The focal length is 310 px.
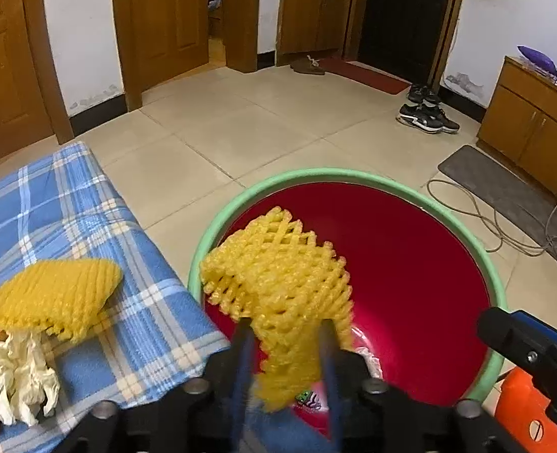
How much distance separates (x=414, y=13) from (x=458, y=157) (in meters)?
1.412

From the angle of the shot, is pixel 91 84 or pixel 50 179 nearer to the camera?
pixel 50 179

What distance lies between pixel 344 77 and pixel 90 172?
86.32 inches

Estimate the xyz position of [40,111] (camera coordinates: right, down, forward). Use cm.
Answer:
(-137.4, -68.7, 131.0)

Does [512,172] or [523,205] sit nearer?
[523,205]

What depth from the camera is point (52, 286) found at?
13.5 cm

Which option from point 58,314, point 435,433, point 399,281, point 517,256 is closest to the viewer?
point 435,433

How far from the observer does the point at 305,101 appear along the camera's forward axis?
5.582 feet

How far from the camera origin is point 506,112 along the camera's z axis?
122.3 cm

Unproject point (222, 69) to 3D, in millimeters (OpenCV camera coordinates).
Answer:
(-424, -1172, 2079)

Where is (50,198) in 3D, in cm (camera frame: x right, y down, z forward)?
(-21.5, -3.1, 23.5)

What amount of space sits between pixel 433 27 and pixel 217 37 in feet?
6.205

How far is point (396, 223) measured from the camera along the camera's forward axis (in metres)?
0.295

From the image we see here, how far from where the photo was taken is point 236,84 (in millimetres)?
1856

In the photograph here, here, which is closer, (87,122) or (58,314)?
(58,314)

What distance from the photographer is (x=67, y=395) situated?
0.417 ft

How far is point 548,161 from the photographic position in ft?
3.668

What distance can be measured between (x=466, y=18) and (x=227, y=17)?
1705 millimetres

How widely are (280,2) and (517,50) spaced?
1.650 metres

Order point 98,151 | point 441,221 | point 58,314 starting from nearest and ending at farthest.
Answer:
point 58,314 < point 441,221 < point 98,151

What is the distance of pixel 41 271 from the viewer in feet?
0.489

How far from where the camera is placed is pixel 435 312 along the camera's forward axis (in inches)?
11.07

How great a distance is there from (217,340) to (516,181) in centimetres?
175.6
